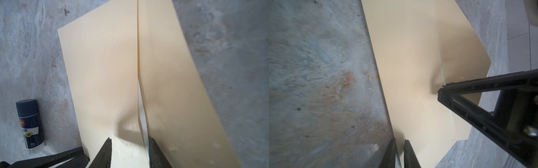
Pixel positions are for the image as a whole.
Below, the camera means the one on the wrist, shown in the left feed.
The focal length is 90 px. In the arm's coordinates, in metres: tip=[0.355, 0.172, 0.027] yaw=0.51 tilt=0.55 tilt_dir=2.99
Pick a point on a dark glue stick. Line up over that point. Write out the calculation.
Dark glue stick: pixel (28, 123)
Where the gripper would land: (132, 138)
Offset right in the image ≈ -0.194 m
Offset up in the image ≈ -0.014 m (as if seen from straight overhead; perspective puts the point's pixel above the landing spot)
Image right, in the arm's axes = (cos(yaw), sin(yaw)) = (cos(0.51), sin(0.51)) = (0.873, 0.488)
Image up, in the arm's axes = (-sin(yaw), cos(yaw)) = (-0.488, 0.873)
Move = offset right × image right + offset up × image up = -0.194 × (0.873, 0.488) + (-0.014) × (-0.488, 0.873) = (-0.163, -0.107) m
New position = tip + move = (0.355, 0.172) + (-0.163, -0.107) = (0.192, 0.065) m
Distance to move = √((-0.163)² + (-0.107)²) = 0.195 m
Already lined up (within 0.02 m)? 0.195 ≥ 0.02, so no
